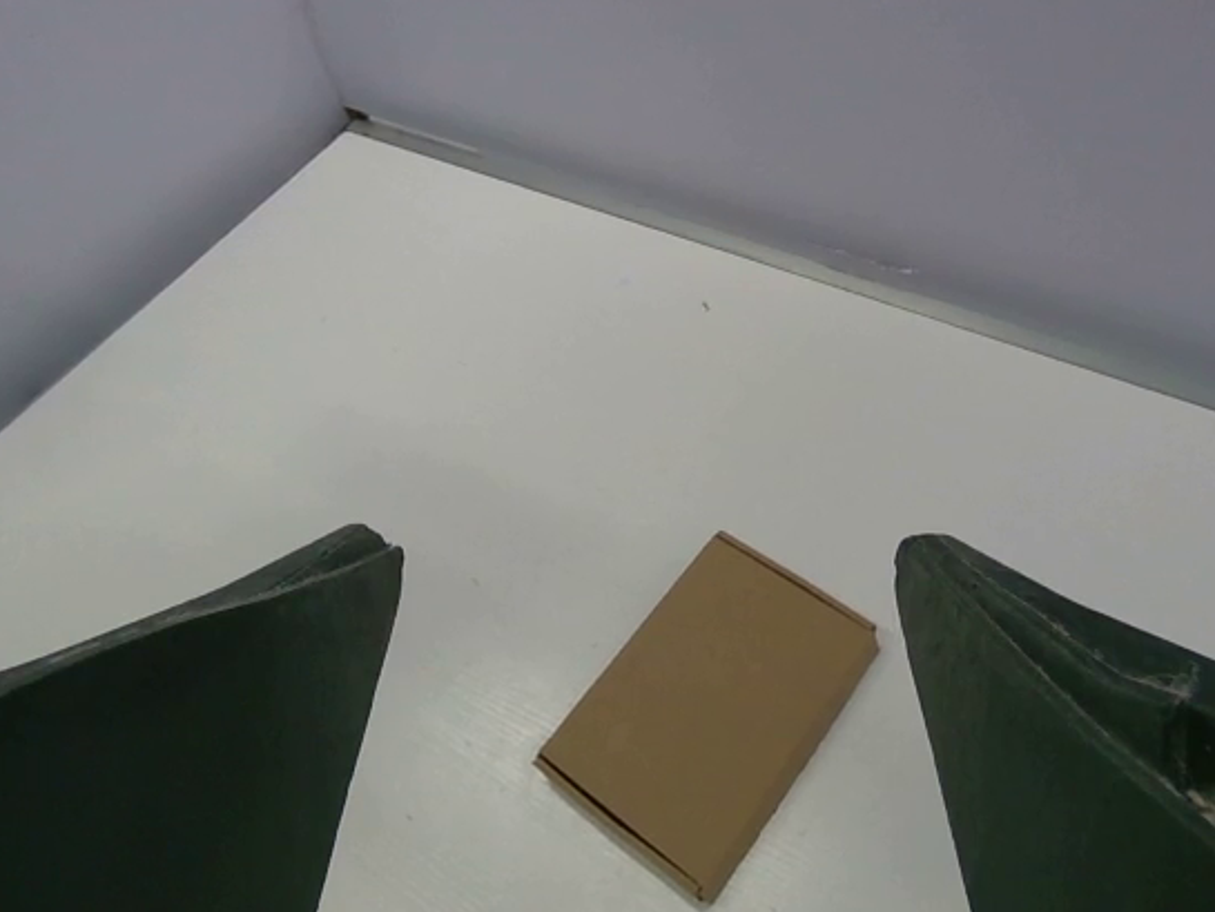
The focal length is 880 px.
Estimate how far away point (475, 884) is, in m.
0.543
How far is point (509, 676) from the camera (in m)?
0.621
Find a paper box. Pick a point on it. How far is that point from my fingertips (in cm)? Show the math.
Where the fingertips would meet: at (646, 538), depth ≈ 14.9 cm
Paper box: at (714, 707), depth ≈ 56.4 cm
Ahead = object depth - fingertip depth = 56.4 - 14.9 = 41.5 cm
Right of the fingertips ≈ 3.7 cm
Down from the fingertips ≈ 16.2 cm
Total distance = √(ahead² + right² + down²) = √(41.5² + 3.7² + 16.2²) = 44.7 cm
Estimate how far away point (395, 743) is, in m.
0.600
